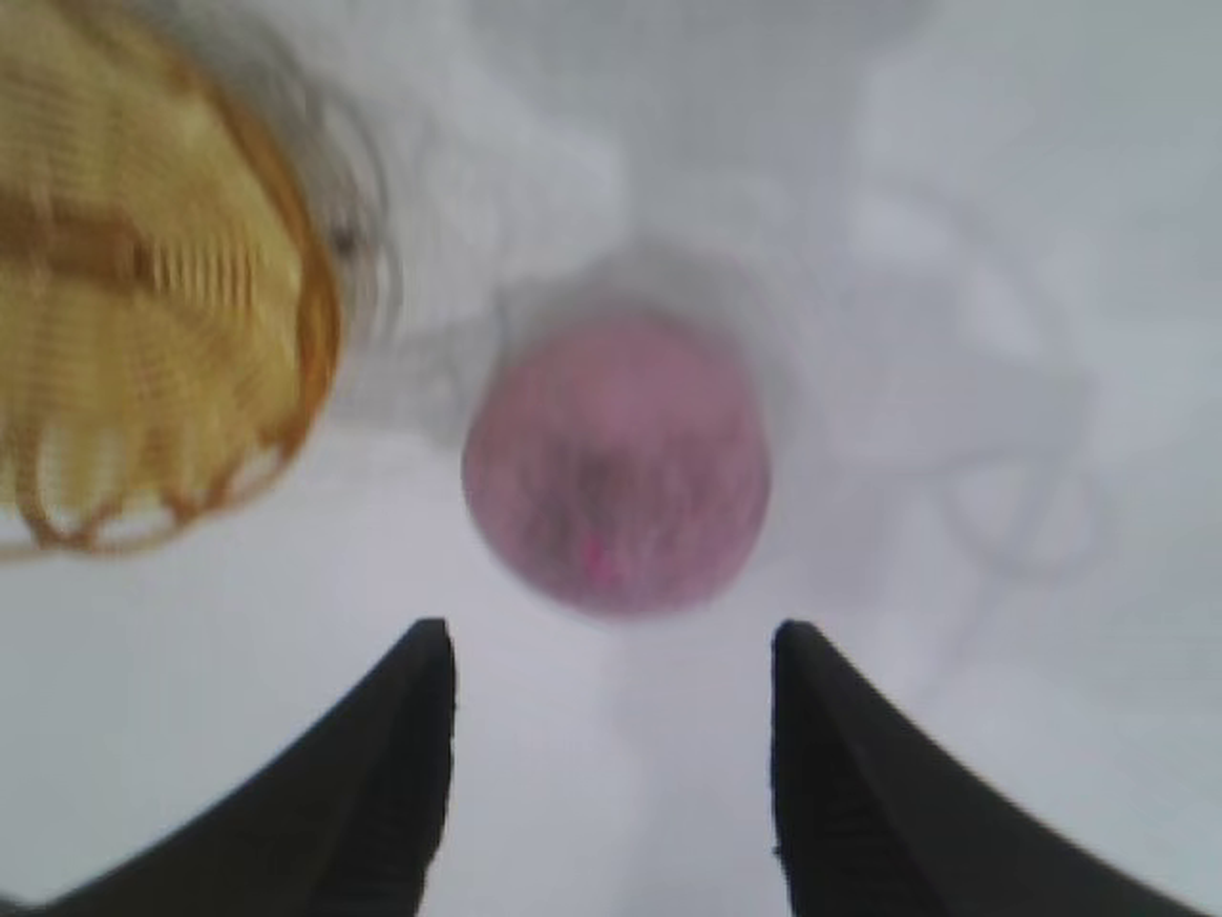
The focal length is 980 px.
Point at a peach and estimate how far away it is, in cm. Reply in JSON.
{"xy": [615, 465], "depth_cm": 18.7}
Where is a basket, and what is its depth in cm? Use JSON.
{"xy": [144, 289], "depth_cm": 20.6}
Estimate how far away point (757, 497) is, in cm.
19.3
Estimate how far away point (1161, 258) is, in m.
0.20
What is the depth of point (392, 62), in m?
0.20
